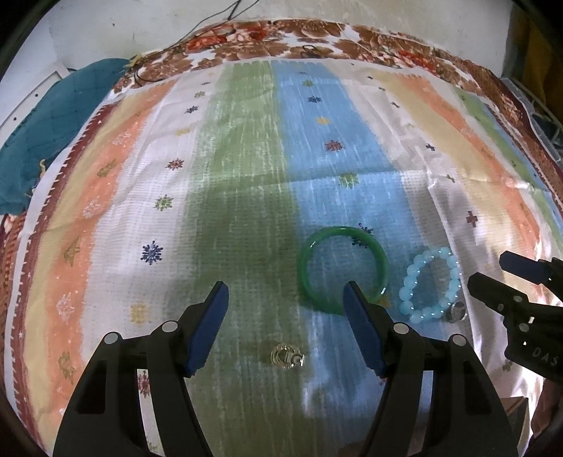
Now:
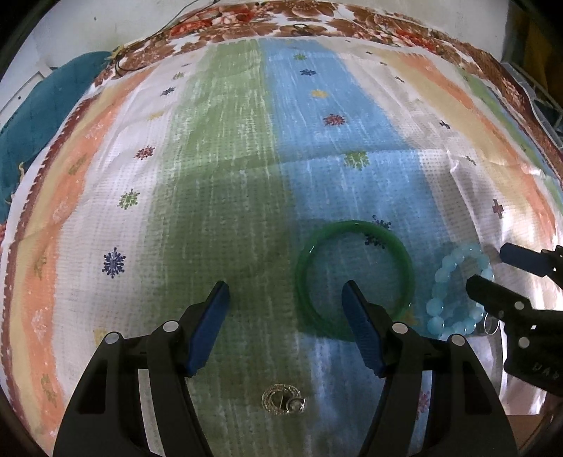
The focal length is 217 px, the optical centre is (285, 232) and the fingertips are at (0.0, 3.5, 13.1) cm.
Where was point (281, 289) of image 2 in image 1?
[288, 275]
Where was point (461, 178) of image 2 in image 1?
[438, 193]
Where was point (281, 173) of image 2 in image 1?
[290, 190]
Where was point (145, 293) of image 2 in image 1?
[180, 275]
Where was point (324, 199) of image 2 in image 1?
[322, 211]
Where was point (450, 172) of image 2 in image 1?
[428, 189]
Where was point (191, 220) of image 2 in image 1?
[220, 222]
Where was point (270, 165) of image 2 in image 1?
[282, 182]
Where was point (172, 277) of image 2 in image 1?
[204, 263]
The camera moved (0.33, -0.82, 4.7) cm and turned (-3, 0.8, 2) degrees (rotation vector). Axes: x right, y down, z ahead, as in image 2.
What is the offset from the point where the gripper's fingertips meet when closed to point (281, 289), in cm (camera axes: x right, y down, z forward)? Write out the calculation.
Match in image 1: (288, 275)
Lens distortion: small
Without the rotation = (288, 275) rotated by (3, -0.8, -2) degrees = (286, 263)
Shift in y = 263 - 289 = -26 px
Pixels from centre = 263 - 232 = 31 px
Depth = (focal length * move down - pixels from centre * move ahead) / shift = (217 * (-0.82) - 31 * 4.7) / (-26) = (-177.94 - 145.7) / (-26) = -323.64 / (-26) = 12.4 cm
Right of the camera = (x - centre x) * depth / focal length = (281 - 285) * 12.4 / 217 = -0.2 cm
Down from the camera = (y - centre y) * depth / focal length = (289 - 232) * 12.4 / 217 = 3.3 cm
From the fingertips = (right, down, depth) - fingertips = (-0.2, 3.3, 12.4) - (0.0, 3.5, 13.1) = (-0.2, -0.2, -0.7) cm
Would the fingertips close on that exact spot? yes
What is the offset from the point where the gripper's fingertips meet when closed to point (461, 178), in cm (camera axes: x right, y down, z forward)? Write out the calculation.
Match in image 1: (438, 193)
Lens distortion: too large to triangulate
Estimated depth ~ 14.4 cm
Right of the camera ~ 16.0 cm
Down from the camera ~ -4.9 cm
From the fingertips = (right, down, depth) - fingertips = (16.0, -4.9, 14.4) - (0.0, 3.5, 13.1) = (16.0, -8.4, 1.3) cm
Would the fingertips close on that exact spot? no
